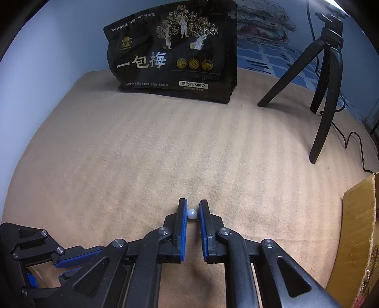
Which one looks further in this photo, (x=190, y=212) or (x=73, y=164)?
(x=73, y=164)

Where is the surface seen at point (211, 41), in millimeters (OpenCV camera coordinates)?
(27, -164, 140)

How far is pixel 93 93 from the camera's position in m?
0.276

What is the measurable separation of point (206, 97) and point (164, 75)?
0.078 m

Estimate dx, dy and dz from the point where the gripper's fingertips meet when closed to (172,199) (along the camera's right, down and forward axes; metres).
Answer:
(-0.018, -0.004, 0.003)

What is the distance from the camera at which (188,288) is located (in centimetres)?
8.9

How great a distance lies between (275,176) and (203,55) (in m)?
0.179

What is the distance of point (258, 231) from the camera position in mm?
109

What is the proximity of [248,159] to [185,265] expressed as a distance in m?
0.121

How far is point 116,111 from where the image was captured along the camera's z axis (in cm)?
21.6

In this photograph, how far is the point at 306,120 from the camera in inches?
7.06

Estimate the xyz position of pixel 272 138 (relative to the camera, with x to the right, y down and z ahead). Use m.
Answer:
(0.104, -0.032, 0.162)

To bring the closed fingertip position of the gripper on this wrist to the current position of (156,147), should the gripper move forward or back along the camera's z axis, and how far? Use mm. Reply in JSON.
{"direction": "forward", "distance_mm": 37}

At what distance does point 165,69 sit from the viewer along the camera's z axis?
194mm

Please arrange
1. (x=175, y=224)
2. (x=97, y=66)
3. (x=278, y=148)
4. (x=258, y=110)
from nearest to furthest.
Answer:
(x=175, y=224) < (x=278, y=148) < (x=258, y=110) < (x=97, y=66)

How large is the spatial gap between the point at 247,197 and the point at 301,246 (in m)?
0.080

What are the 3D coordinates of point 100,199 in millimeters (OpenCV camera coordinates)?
(-99, 39, 136)

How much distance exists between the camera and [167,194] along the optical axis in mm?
135

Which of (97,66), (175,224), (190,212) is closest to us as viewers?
(175,224)

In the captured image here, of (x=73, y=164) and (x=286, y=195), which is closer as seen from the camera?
(x=286, y=195)

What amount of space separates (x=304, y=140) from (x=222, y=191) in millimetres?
148

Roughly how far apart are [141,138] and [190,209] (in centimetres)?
10.9

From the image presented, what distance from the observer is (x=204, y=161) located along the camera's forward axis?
15.2 cm

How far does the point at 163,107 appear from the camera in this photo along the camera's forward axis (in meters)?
0.206

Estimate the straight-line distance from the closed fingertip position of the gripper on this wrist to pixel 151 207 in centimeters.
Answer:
3.9

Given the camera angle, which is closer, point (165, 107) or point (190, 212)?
point (190, 212)

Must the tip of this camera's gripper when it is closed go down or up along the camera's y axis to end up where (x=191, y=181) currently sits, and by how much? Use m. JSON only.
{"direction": "up", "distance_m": 0.020}
